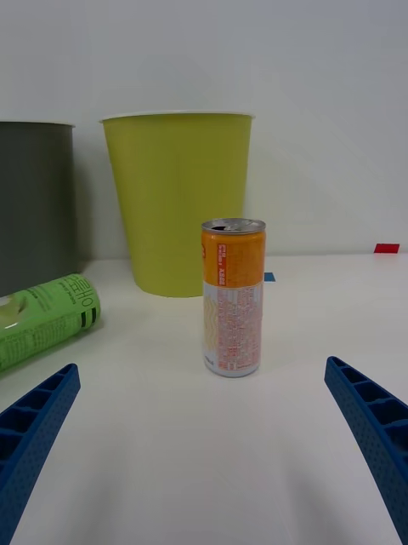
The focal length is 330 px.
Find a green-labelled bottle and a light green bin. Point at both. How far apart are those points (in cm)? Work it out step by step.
Green-labelled bottle: pixel (42, 318), depth ≈ 31.5 cm
Light green bin: pixel (177, 200), depth ≈ 39.9 cm
Offset in the image plane ≈ 17.9 cm
Depth offset = 39.9 - 31.5 = 8.4 cm
Straight-line distance = sqrt(offset in the image plane^2 + depth offset^2) = sqrt(17.9^2 + 8.4^2) = 19.8 cm
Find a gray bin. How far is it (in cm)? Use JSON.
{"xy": [35, 205], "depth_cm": 43.5}
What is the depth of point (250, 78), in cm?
51.2
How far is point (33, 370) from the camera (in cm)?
31.3
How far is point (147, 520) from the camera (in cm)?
18.4
